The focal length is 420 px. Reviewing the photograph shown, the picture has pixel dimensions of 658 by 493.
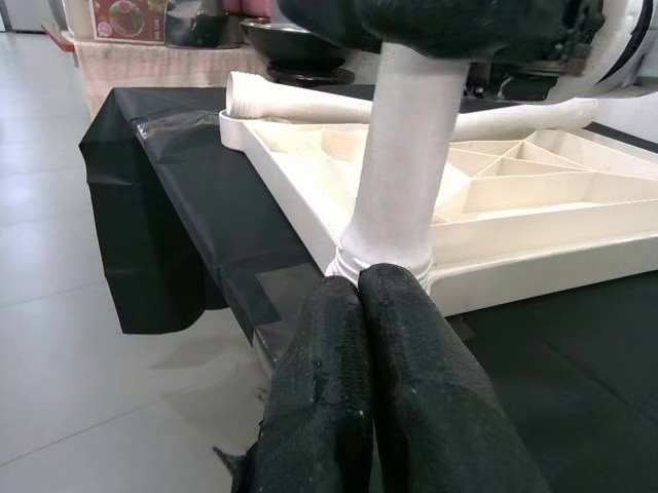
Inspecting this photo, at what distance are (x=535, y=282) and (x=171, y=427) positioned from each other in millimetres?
837

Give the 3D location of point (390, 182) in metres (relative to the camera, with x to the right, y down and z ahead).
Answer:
(0.025, -0.028, 0.195)

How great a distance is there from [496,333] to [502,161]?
0.798ft

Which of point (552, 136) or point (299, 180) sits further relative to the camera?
point (552, 136)

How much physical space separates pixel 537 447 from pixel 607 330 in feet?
0.385

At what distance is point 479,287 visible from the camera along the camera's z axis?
25.8 centimetres

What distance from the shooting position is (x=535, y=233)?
27.5cm

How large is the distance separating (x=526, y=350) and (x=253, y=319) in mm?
162

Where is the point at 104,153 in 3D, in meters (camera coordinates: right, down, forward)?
(-0.397, -0.150, 0.711)

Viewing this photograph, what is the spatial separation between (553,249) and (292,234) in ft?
0.614

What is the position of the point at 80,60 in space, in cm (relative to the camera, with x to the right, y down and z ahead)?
(-63.2, -44.7, 102.7)

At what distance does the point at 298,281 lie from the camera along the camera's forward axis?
0.923ft

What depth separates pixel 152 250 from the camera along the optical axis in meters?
0.799

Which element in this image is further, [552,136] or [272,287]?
[552,136]

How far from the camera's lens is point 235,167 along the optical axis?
0.438 metres

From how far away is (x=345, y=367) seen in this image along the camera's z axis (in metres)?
0.064

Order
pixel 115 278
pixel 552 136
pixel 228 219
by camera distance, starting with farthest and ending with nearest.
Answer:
pixel 115 278 > pixel 552 136 > pixel 228 219

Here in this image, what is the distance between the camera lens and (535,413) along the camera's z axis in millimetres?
212

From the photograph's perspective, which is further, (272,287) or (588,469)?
(272,287)

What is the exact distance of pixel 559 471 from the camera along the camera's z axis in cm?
18.6

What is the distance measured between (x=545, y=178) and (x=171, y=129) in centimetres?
42.5

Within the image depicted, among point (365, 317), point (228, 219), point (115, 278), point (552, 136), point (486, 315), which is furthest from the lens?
point (115, 278)

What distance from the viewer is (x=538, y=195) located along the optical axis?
1.286 feet
